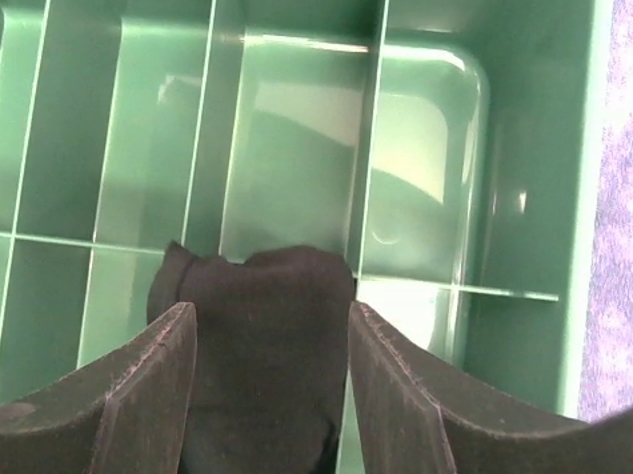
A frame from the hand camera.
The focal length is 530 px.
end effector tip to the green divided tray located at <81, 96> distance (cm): 13.6
